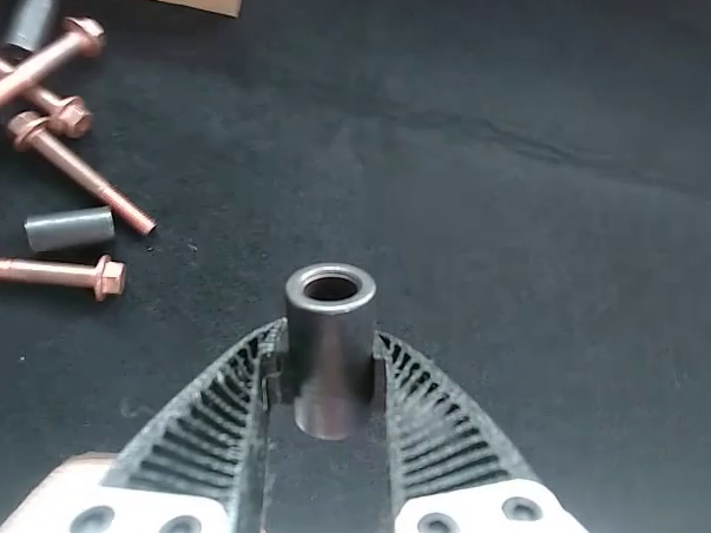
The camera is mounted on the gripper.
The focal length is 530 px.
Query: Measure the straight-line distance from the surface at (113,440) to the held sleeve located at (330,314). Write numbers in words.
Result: nineteen centimetres
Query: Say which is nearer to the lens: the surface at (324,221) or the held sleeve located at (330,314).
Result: the held sleeve located at (330,314)
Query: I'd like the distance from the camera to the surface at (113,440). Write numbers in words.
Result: twenty-five centimetres
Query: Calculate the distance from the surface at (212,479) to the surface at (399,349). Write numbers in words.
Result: five centimetres
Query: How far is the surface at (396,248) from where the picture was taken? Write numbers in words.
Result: thirty-two centimetres
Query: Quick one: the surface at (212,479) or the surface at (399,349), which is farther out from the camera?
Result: the surface at (399,349)
